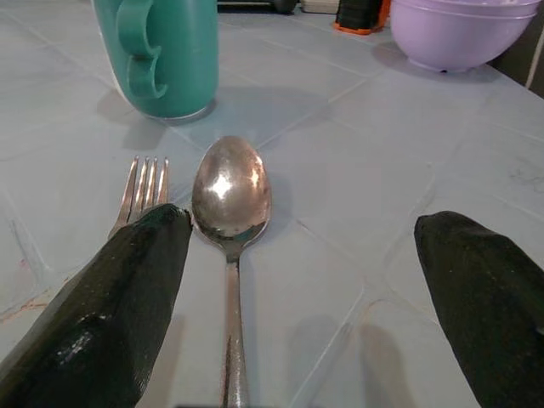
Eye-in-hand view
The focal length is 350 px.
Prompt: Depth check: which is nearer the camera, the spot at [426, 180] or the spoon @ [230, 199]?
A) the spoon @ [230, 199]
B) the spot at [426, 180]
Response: A

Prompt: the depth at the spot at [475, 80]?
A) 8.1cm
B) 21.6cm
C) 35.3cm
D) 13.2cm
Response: C

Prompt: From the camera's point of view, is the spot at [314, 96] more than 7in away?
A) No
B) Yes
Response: B

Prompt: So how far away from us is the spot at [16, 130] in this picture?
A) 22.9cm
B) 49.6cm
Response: A

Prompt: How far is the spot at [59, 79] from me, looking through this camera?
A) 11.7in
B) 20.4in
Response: A

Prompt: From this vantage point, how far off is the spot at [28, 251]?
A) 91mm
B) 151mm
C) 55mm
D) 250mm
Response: B

